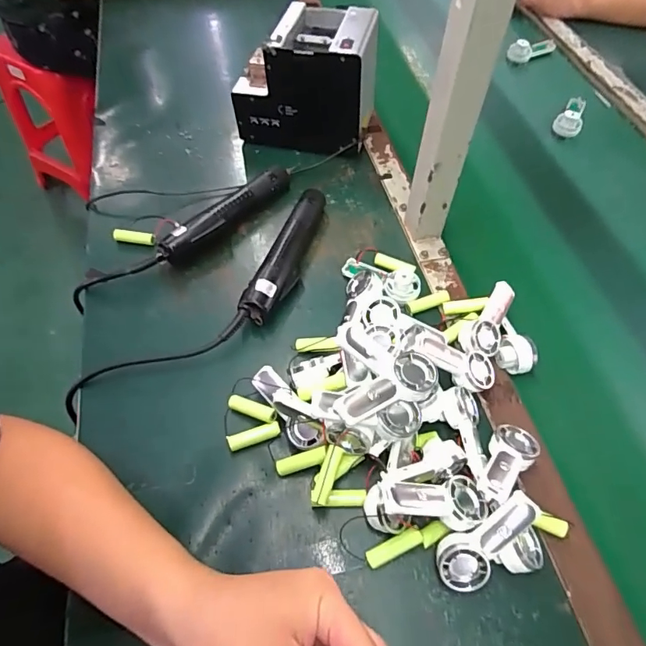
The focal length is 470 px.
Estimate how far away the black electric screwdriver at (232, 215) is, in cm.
60.3
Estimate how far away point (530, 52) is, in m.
0.853
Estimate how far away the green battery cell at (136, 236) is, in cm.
59.6
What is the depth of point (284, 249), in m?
0.550
